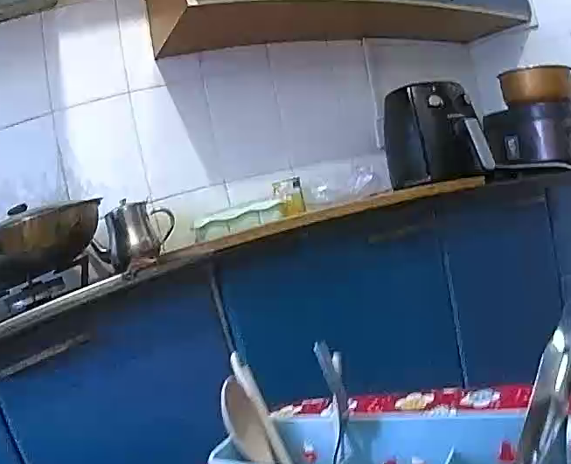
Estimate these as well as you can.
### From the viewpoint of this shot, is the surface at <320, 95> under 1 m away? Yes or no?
No.

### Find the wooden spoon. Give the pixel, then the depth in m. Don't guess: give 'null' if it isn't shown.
<249, 420>, 0.31 m

